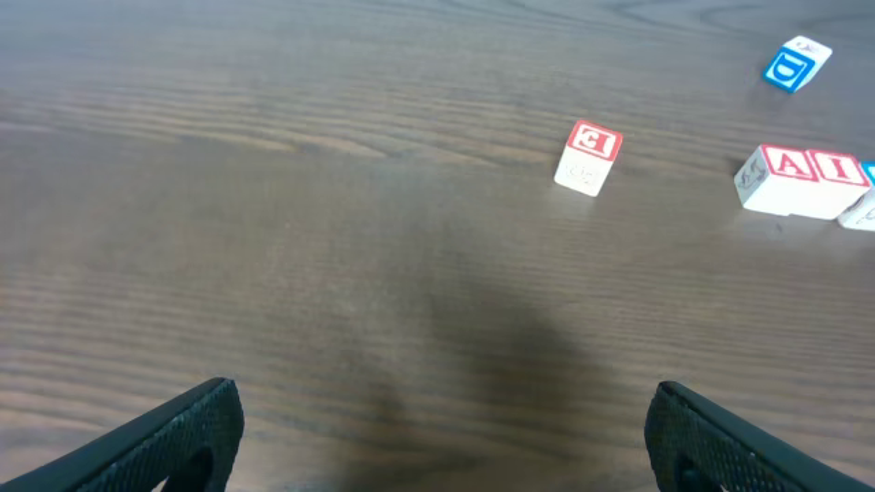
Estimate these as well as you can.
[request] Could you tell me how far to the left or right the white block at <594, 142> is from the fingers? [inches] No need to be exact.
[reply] right by 4 inches
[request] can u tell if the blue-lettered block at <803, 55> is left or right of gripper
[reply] right
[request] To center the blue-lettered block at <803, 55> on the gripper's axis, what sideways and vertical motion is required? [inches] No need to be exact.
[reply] right by 12 inches, then up by 2 inches
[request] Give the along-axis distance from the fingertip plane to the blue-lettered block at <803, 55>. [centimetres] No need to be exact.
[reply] 32 centimetres
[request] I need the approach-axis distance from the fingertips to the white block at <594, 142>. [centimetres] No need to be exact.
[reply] 20 centimetres
